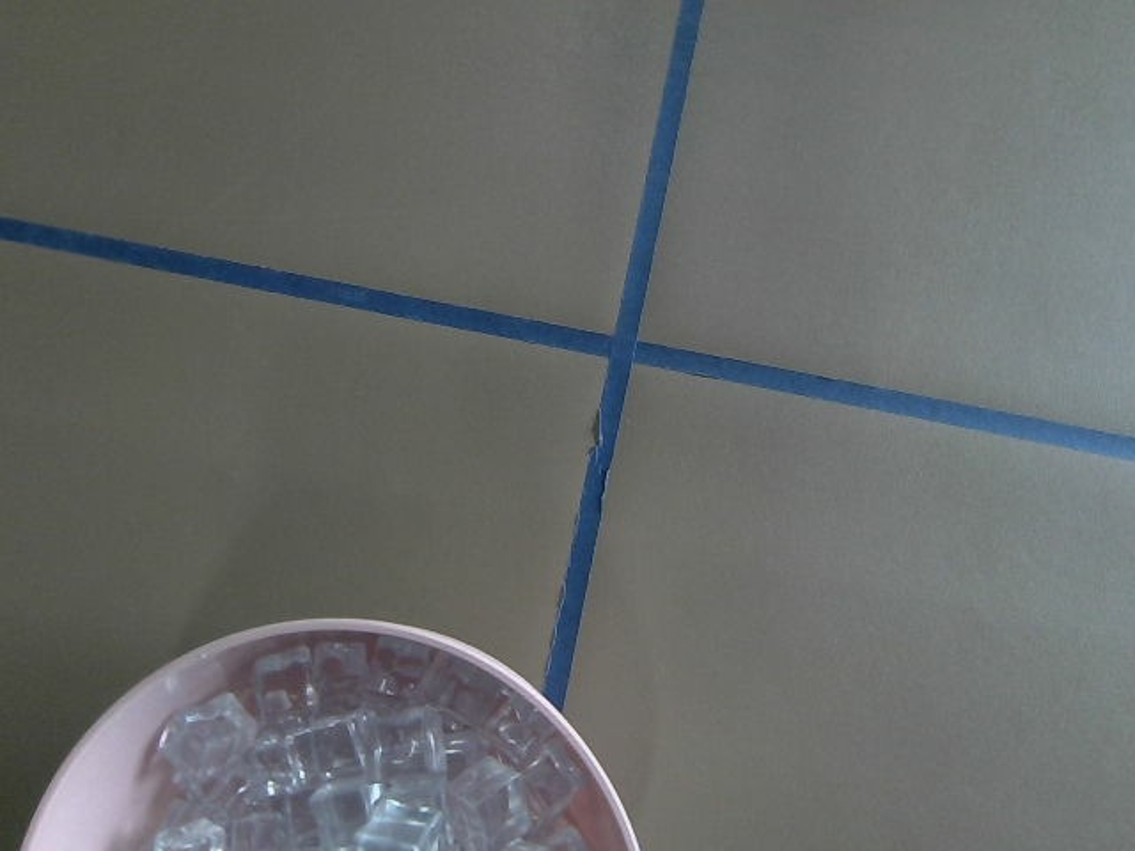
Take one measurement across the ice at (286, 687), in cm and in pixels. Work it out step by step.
Actual size ≈ 1.9 cm
Edges: (256, 692), (311, 684)
Size in the image = √((311 − 256)² + (692 − 684)²) = 56 px
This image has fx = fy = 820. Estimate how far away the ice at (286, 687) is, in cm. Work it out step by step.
Depth = focal length × actual size ÷ size in the image = 820 × 1.9 ÷ 56 = 27.8 cm
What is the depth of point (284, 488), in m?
0.358
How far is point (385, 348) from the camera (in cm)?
36.2
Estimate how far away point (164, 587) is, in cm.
35.6
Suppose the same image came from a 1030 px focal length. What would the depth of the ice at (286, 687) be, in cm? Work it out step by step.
Depth = focal length × actual size ÷ size in the image = 1030 × 1.9 ÷ 56 = 34.9 cm
